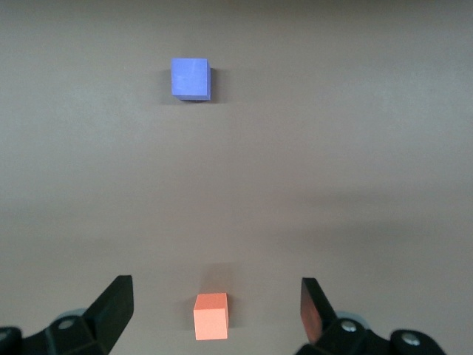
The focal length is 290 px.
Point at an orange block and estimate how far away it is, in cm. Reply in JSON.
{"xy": [211, 308], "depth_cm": 54.3}
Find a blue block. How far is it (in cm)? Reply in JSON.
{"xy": [189, 72], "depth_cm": 47.3}
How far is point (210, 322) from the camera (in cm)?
54.2
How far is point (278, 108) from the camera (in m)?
0.54
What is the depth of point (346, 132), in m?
0.55
